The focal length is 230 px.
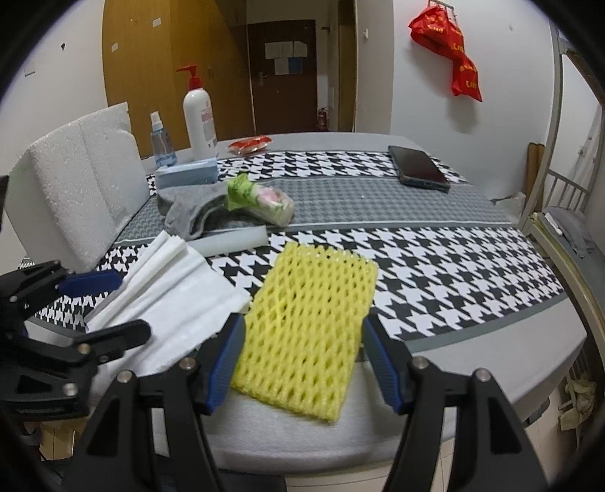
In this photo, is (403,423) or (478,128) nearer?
(403,423)

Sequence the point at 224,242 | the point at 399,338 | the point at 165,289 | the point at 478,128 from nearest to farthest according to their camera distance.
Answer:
1. the point at 399,338
2. the point at 165,289
3. the point at 224,242
4. the point at 478,128

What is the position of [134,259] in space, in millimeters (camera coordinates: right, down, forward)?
(-175, 2, 194)

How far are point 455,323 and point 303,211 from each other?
0.176 m

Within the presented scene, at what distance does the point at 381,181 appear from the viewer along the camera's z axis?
0.960 feet

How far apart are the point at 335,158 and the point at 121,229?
0.345 metres

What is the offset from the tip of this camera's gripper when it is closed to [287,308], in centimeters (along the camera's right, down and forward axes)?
(-1.1, -0.5, 1.1)

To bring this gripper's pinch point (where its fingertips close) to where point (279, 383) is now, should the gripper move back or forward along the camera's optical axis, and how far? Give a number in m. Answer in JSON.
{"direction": "back", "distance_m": 0.022}

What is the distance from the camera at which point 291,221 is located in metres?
0.224

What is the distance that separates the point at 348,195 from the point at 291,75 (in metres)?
3.799

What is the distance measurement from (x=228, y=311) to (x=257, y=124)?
401.0 cm

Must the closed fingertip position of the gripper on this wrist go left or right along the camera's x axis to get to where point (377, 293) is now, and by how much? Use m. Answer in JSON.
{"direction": "right", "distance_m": 0.052}

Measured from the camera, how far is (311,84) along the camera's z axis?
2936 mm

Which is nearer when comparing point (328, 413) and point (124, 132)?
point (328, 413)

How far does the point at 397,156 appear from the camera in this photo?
342 millimetres

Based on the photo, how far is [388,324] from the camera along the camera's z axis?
0.139 metres

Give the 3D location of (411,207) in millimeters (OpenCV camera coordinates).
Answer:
(124, -57, 242)

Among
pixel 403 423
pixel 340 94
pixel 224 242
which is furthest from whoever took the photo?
pixel 340 94

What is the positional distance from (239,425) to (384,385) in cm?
7.7

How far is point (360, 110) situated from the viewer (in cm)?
161.7

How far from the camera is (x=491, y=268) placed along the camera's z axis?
167mm

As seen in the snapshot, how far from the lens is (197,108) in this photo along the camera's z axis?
12.30 inches

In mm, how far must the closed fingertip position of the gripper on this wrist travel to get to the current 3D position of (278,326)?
16

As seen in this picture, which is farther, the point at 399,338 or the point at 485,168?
the point at 485,168

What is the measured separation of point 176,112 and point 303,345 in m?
1.573

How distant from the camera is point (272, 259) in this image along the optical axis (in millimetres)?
187

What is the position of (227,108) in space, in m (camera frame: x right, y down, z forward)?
(-0.805, -1.591, 2.008)
